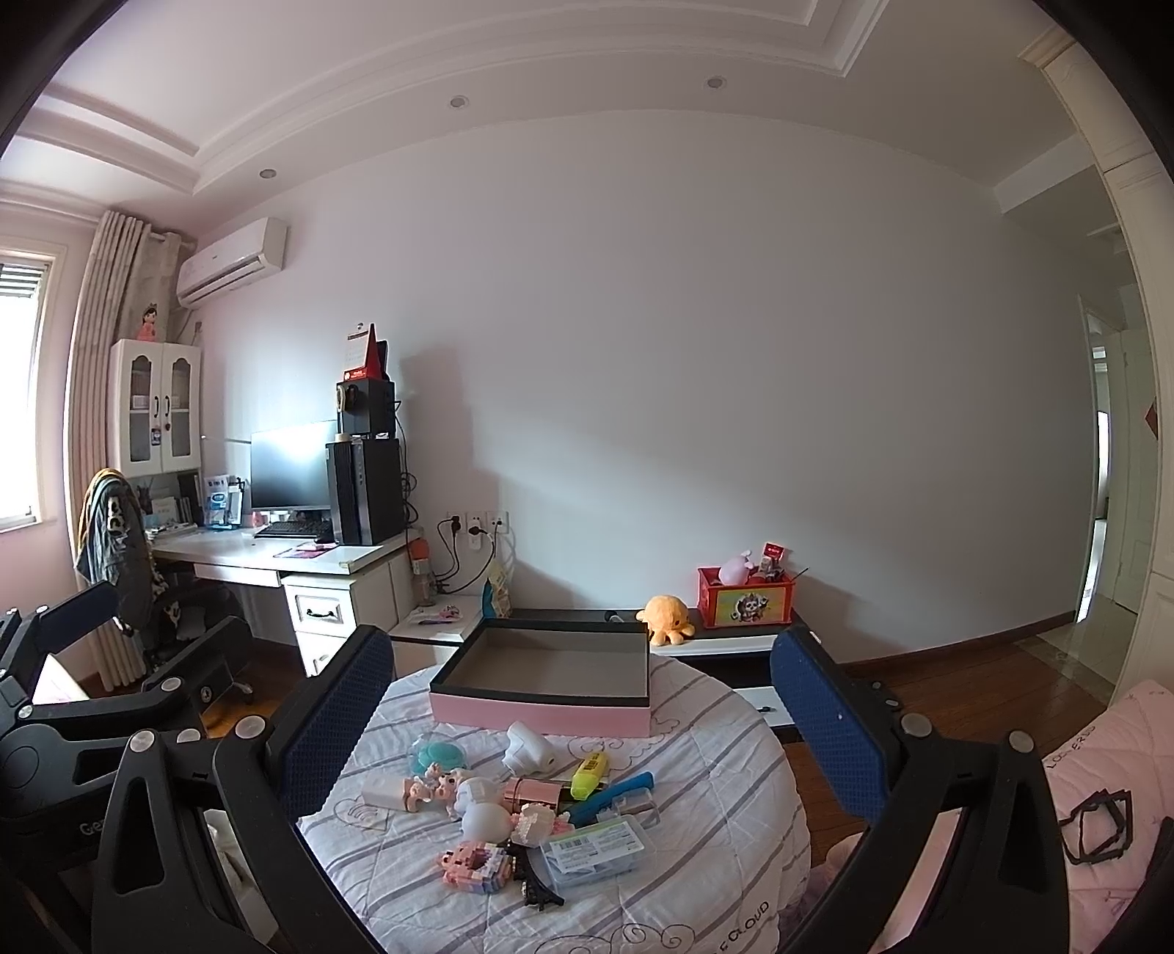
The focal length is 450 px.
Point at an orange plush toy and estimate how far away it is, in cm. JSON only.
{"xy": [666, 617], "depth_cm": 140.6}
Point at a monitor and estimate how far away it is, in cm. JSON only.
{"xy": [287, 459], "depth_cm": 162.3}
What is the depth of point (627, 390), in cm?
162.4
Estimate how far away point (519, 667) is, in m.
0.673
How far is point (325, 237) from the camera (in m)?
1.651
